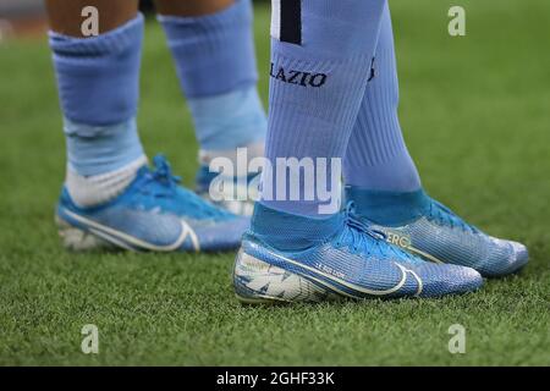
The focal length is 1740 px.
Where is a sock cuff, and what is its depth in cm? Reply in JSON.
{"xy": [99, 42], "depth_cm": 233.8}
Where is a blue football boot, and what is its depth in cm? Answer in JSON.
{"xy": [334, 263], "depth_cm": 202.5}
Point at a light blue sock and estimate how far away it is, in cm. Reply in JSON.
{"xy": [100, 97], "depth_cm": 237.7}
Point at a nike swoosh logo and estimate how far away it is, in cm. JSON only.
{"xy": [350, 284], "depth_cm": 202.7}
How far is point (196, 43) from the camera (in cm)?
259.3
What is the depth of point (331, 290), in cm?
203.1
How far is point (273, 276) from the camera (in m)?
2.016
